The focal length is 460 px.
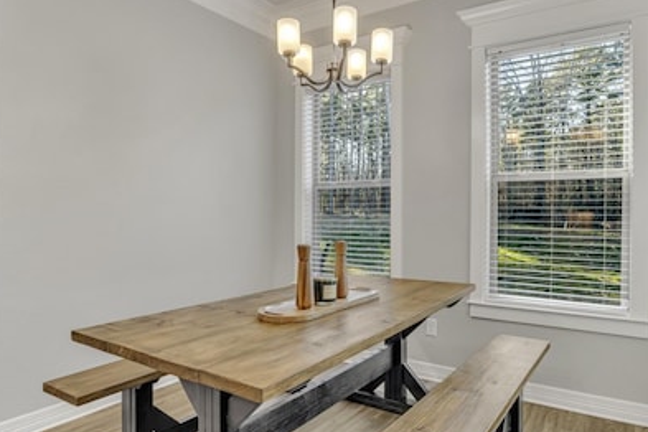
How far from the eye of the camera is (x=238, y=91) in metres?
3.82

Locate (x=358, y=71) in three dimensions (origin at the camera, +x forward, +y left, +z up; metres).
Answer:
(2.32, -0.19, 0.72)

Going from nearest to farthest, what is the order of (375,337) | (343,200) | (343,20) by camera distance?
(375,337) < (343,20) < (343,200)

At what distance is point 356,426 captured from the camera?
2568mm

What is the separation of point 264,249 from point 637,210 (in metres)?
2.80

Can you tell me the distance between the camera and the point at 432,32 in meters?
3.27

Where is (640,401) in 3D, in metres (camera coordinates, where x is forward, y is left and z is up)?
(2.47, -1.83, -1.07)

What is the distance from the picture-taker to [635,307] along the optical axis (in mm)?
2482

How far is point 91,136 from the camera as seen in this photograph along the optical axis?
289cm

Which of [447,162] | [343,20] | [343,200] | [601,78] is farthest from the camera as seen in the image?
[343,200]

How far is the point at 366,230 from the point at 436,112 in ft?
3.40

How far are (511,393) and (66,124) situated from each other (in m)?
2.74

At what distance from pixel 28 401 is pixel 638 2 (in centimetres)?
406

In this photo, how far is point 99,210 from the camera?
115 inches

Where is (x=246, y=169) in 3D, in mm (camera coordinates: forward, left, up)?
(3899, 623, 389)

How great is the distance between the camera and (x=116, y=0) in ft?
9.95

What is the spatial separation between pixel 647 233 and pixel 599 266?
0.32 metres

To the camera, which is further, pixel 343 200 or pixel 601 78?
pixel 343 200

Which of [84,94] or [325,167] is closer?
[84,94]

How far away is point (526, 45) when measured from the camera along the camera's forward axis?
2.87 meters

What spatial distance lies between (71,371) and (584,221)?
10.5ft

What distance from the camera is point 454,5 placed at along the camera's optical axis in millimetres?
3185

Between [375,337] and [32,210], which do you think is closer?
[375,337]
